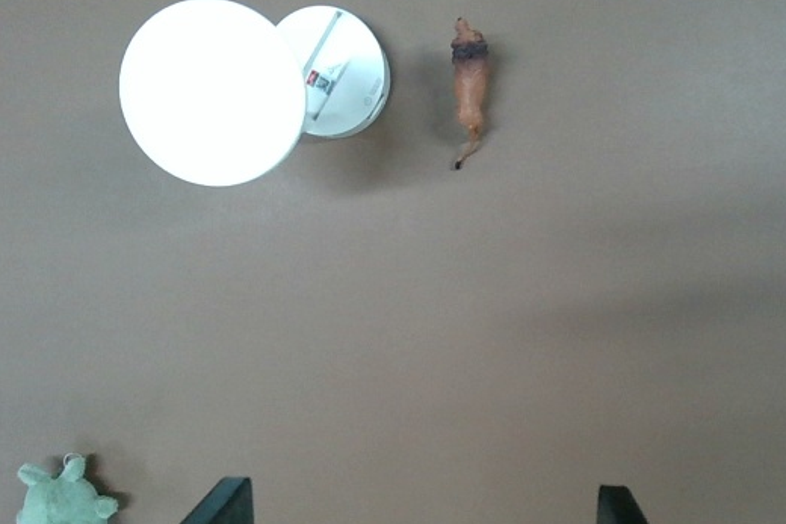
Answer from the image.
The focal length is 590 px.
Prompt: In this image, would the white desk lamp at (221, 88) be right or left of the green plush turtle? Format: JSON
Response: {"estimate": "right"}

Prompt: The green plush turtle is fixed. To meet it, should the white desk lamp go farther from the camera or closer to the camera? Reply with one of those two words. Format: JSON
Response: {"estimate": "farther"}

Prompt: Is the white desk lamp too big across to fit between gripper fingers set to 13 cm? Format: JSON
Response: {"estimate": false}

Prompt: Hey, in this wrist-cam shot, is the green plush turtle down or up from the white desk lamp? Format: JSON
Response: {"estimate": "down"}

